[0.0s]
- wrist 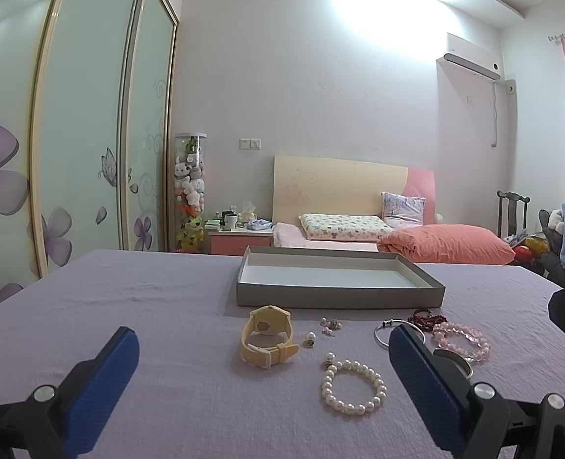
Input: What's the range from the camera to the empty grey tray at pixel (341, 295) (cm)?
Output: 41 cm
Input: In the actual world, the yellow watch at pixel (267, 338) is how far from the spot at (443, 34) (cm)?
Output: 332 cm
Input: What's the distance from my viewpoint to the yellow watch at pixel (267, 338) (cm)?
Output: 34 cm
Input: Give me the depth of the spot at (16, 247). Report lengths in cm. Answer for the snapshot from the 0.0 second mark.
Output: 64 cm
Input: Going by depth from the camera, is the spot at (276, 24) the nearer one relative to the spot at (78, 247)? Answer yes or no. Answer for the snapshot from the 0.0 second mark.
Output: No
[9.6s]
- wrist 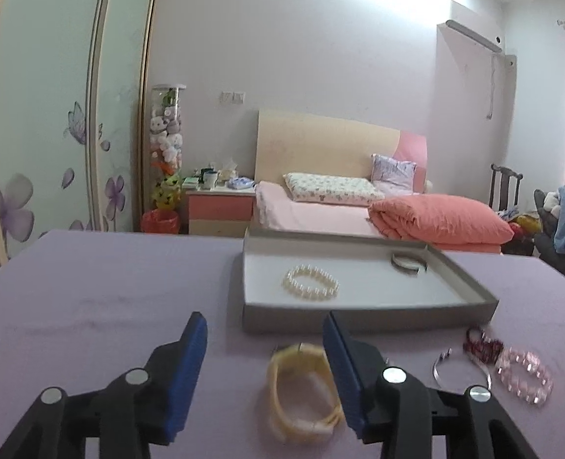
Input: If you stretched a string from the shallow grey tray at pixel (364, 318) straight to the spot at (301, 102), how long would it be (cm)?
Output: 216 cm
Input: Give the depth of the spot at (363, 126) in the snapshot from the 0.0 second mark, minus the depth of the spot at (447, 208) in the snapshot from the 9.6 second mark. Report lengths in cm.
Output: 110 cm
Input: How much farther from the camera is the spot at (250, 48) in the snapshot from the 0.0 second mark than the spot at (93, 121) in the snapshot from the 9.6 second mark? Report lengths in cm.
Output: 103 cm
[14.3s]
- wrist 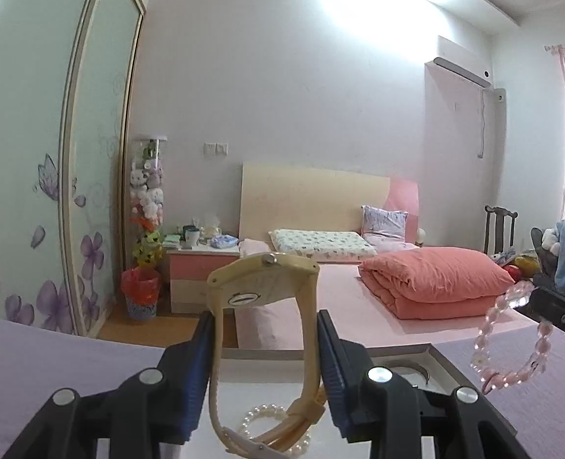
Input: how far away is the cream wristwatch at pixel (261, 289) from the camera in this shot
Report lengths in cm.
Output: 12 cm
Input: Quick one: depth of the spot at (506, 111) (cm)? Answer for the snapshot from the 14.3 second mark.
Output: 232 cm
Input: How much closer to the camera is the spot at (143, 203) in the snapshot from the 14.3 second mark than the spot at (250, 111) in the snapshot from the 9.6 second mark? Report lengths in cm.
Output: 29 cm
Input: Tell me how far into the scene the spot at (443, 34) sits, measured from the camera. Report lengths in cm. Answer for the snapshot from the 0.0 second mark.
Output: 226 cm
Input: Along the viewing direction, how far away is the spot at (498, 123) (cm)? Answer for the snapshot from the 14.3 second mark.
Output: 245 cm
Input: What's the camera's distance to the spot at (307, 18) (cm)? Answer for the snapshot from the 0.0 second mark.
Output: 219 cm
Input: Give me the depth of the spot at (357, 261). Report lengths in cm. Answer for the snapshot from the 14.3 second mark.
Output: 185 cm
